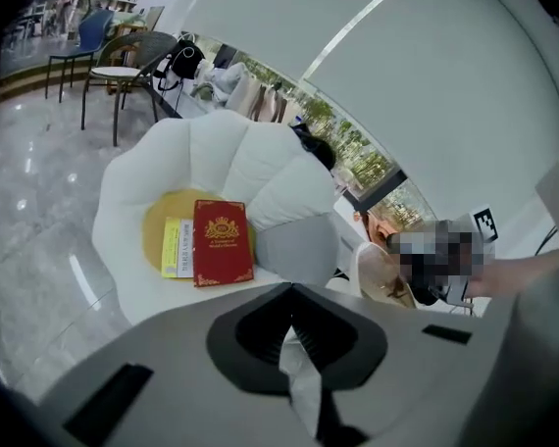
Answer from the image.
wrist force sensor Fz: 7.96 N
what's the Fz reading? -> 7.96 N
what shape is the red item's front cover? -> Rectangular.
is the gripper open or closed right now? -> I can't tell for sure from this view.
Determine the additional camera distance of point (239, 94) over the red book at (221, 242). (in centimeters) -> 19.2 centimetres
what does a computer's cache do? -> It keeps frequently used data somewhere fast so it can be accessed quickly.
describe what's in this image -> A wrist-camera view of a white scalloped chair with a few items on its seat, with other chairs on a shiny floor, a window and part of a person's arm around it.
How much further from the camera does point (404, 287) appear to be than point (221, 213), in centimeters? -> 15.4 centimetres
